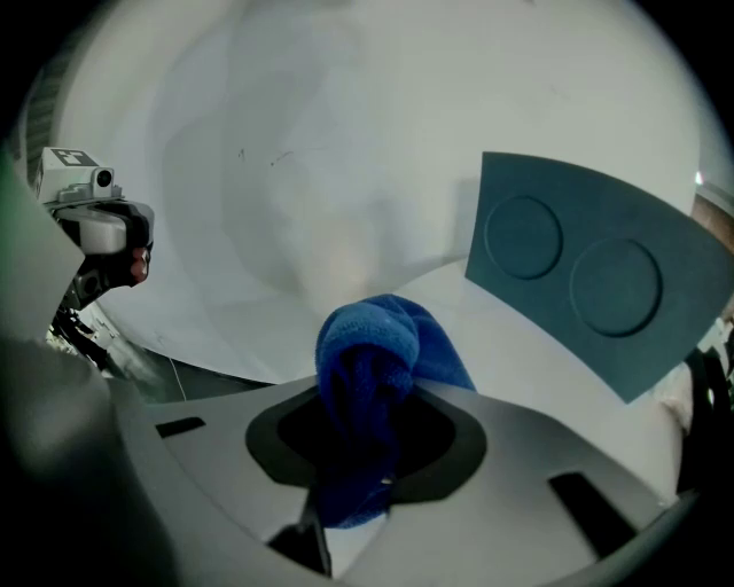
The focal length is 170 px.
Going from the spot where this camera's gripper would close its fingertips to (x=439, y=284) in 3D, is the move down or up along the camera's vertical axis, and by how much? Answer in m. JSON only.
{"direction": "up", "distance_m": 0.059}

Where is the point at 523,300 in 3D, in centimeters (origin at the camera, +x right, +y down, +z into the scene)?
(16.0, 1.1, 14.3)

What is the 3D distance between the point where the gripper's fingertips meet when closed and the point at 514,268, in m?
0.174

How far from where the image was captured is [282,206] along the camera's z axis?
27.5 cm

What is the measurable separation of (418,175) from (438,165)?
3.7 cm

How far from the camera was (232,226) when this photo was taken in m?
0.294

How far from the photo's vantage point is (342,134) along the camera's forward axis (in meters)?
0.207

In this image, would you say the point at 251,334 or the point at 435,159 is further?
the point at 251,334

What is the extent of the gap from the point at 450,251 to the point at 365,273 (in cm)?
17.4

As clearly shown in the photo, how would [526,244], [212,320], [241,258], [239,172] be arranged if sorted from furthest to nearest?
[212,320] > [241,258] > [239,172] > [526,244]

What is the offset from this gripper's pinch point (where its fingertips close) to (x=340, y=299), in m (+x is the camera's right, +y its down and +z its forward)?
(-0.059, -0.030, 0.290)

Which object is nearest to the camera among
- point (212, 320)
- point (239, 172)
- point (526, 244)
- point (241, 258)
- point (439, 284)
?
point (526, 244)

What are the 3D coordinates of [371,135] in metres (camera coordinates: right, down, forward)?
(0.004, -0.229, 0.207)

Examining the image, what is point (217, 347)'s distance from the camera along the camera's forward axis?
592mm

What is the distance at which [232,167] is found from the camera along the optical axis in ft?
0.743

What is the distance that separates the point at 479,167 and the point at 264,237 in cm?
41.3

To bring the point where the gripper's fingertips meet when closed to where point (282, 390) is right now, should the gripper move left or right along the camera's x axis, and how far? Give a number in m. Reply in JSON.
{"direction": "left", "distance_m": 0.036}

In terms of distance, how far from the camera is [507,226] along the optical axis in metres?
0.134

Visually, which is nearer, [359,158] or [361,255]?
[359,158]

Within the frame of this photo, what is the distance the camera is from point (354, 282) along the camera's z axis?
36.7cm

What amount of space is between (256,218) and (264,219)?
18mm

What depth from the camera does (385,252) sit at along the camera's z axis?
324 millimetres

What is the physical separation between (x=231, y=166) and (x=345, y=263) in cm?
29.0

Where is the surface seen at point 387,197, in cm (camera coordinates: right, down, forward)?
(3.0, -15.2, 26.5)

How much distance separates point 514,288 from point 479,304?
0.134 feet

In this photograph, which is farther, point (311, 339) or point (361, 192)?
point (311, 339)

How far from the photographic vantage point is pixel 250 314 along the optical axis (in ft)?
1.465
